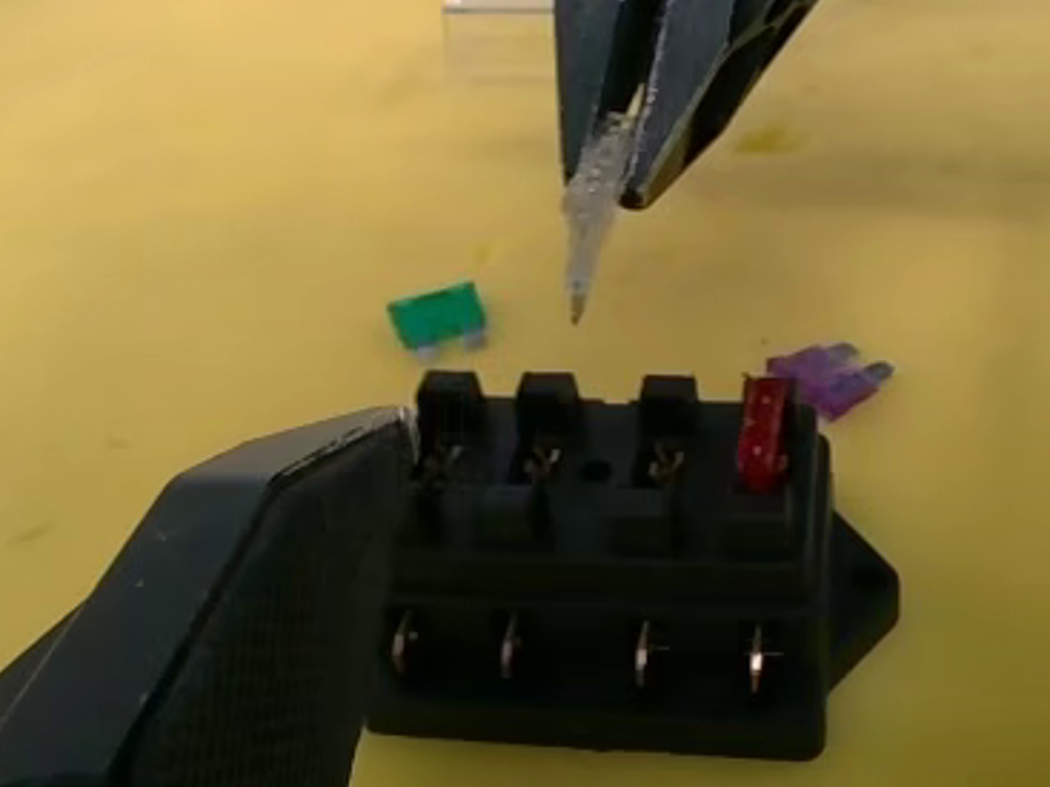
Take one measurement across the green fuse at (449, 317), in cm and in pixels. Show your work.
Actual size ≈ 2.0 cm
Edge pixels: (392, 333), (486, 308)
Size in the image = √((486 − 392)² + (333 − 308)²) = 97 px
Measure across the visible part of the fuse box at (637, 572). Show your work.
Actual size ≈ 5.1 cm
Edge pixels: (626, 748), (651, 377)
Size in the image = √((651 − 626)² + (748 − 377)²) = 372 px
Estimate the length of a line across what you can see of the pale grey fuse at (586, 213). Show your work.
Actual size ≈ 2.0 cm
Edge pixels: (566, 290), (613, 113)
Size in the image = √((613 − 566)² + (290 − 113)²) = 183 px
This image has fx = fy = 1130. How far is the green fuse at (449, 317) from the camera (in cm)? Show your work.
Distance from the camera = focal length × actual size ÷ size in the image = 1130 × 2.0 ÷ 97 = 23.3 cm
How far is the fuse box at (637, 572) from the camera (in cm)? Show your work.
Distance from the camera = focal length × actual size ÷ size in the image = 1130 × 5.1 ÷ 372 = 15.5 cm
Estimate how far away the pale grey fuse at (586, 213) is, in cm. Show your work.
Distance from the camera = focal length × actual size ÷ size in the image = 1130 × 2.0 ÷ 183 = 12.3 cm
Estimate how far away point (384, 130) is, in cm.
31.0
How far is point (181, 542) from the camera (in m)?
0.070
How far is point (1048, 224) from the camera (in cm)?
24.4
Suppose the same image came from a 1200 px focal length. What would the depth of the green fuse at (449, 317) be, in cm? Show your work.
Distance from the camera = focal length × actual size ÷ size in the image = 1200 × 2.0 ÷ 97 = 24.7 cm
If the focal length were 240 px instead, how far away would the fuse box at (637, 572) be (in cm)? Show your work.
Distance from the camera = focal length × actual size ÷ size in the image = 240 × 5.1 ÷ 372 = 3.3 cm
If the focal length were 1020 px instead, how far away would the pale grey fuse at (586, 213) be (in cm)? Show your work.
Distance from the camera = focal length × actual size ÷ size in the image = 1020 × 2.0 ÷ 183 = 11.1 cm
